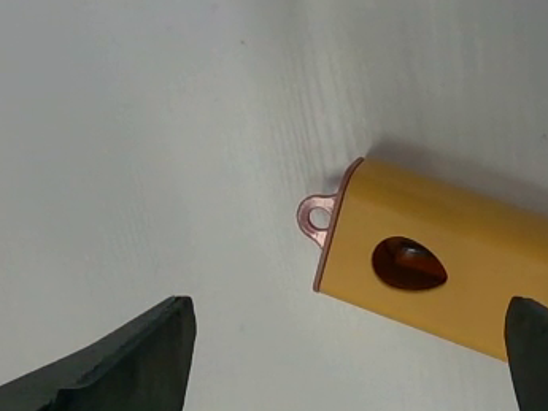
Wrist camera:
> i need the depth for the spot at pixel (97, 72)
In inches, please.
Roughly 10.5 in
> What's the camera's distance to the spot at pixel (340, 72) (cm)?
Roughly 22.6 cm
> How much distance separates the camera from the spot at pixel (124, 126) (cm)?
Roughly 26.9 cm
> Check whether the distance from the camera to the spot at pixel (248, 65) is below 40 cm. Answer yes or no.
Yes
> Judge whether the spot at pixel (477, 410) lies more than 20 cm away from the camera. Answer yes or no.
Yes
